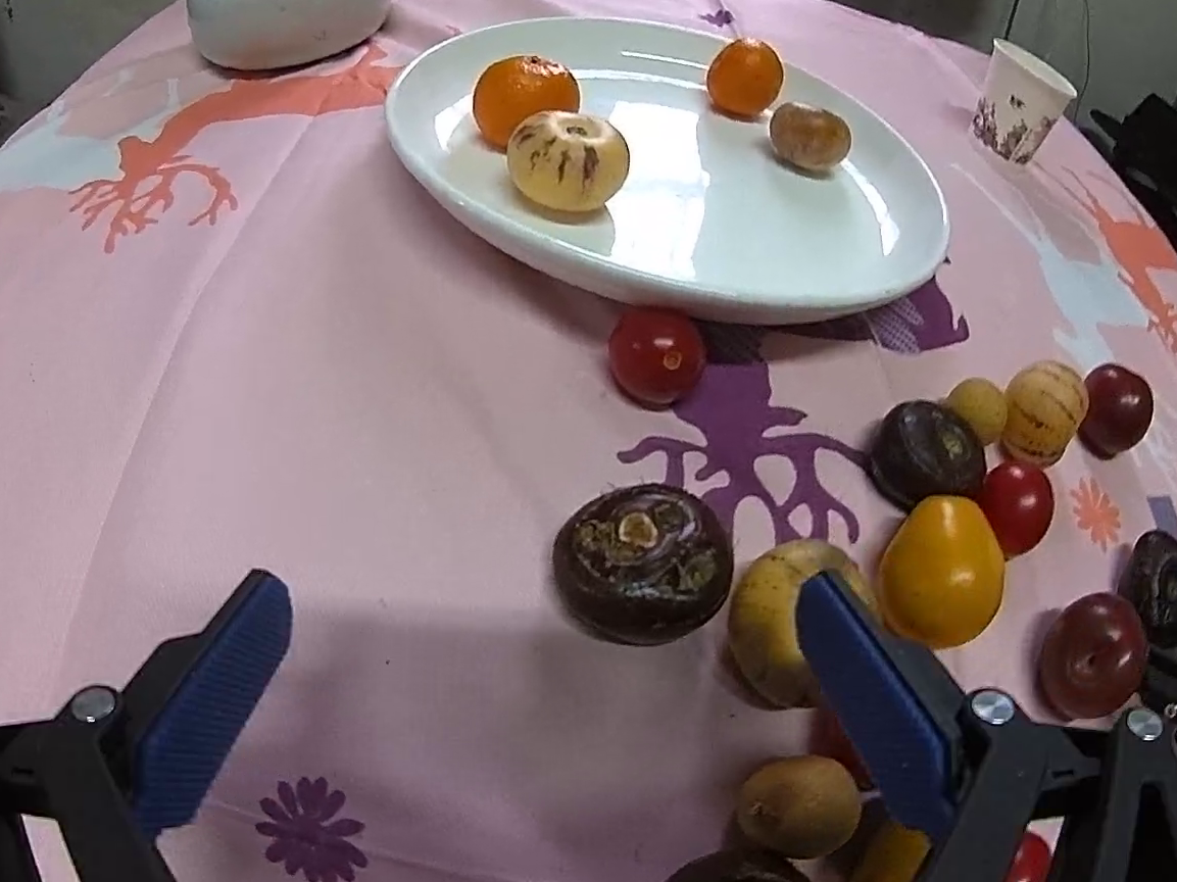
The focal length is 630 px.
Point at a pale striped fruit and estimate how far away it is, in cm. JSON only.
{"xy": [568, 161], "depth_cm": 21.1}
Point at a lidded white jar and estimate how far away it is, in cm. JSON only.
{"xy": [287, 3], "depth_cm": 29.0}
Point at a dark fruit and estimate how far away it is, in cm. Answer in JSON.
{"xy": [644, 565], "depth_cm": 13.9}
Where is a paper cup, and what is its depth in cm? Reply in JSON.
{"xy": [1022, 105], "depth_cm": 30.0}
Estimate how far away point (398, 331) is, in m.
0.201
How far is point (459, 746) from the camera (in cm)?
12.8
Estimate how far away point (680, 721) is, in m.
0.136
